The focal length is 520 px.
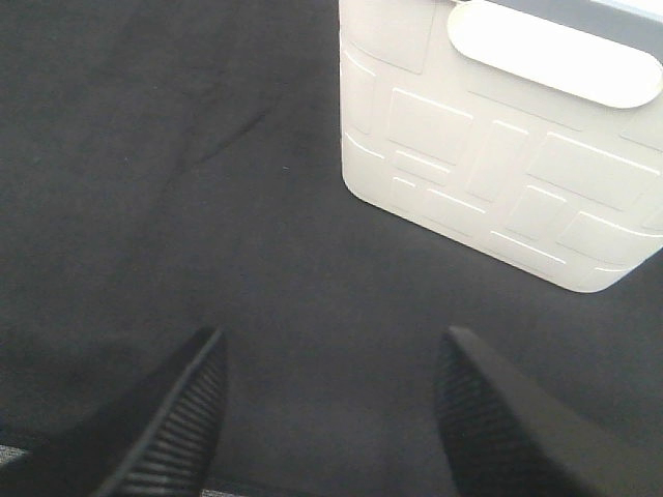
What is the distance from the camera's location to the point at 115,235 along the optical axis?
38.5 cm

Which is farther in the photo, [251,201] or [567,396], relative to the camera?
[251,201]

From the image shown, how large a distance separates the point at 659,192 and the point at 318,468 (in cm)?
23.5

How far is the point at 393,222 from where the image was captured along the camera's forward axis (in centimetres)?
40.2

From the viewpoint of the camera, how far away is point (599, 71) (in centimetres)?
20.7

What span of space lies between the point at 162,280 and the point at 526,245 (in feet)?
0.82

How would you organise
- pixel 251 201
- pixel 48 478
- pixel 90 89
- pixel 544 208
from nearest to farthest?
1. pixel 48 478
2. pixel 544 208
3. pixel 251 201
4. pixel 90 89

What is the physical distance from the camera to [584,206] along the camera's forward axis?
0.926 ft

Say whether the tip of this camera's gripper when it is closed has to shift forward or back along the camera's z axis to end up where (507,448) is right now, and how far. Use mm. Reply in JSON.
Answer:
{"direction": "back", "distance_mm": 38}

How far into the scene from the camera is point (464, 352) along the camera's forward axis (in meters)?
0.10

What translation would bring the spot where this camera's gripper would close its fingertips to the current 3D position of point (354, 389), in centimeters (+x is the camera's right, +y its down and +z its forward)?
(1.5, 7.0, 21.1)

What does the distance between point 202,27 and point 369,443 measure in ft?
1.36

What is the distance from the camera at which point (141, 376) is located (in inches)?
13.01

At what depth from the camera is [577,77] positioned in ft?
0.70

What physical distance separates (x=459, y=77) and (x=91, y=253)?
0.921 feet

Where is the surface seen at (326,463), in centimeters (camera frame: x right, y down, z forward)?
(-0.3, 13.7, 30.8)

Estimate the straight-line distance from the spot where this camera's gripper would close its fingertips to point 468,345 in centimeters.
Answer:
3.2

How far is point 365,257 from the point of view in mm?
384

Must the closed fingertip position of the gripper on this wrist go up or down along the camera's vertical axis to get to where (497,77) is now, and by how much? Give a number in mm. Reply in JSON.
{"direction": "up", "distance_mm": 102}

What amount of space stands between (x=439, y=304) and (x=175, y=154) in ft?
0.80

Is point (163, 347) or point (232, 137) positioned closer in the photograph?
point (163, 347)

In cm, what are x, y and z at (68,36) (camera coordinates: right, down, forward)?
(-25.1, -18.6, 50.0)

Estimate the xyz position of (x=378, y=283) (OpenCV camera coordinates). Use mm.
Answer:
(34, 38, 373)

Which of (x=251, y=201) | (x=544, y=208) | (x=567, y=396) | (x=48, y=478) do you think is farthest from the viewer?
(x=251, y=201)

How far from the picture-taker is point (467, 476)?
0.10 m

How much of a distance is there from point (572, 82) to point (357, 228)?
0.21m
